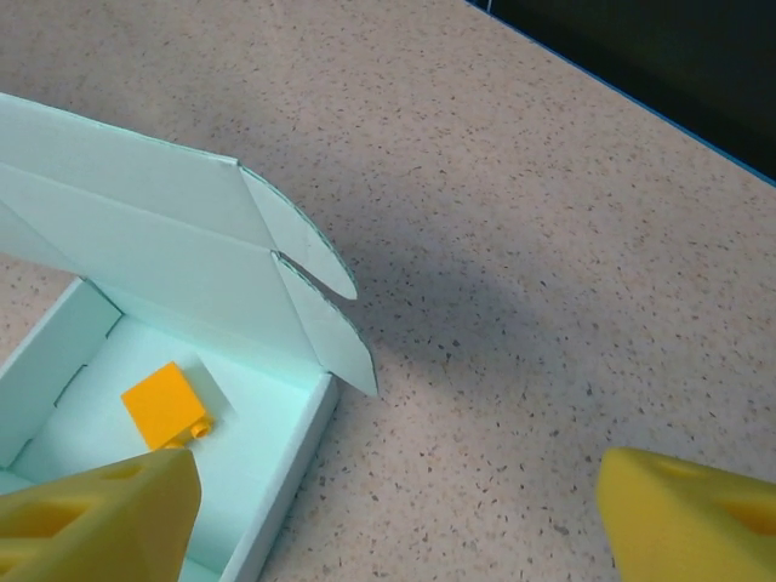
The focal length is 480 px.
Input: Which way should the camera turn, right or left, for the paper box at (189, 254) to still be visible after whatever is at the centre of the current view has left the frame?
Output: Left
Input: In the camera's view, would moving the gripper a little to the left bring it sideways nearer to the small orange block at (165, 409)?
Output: Yes
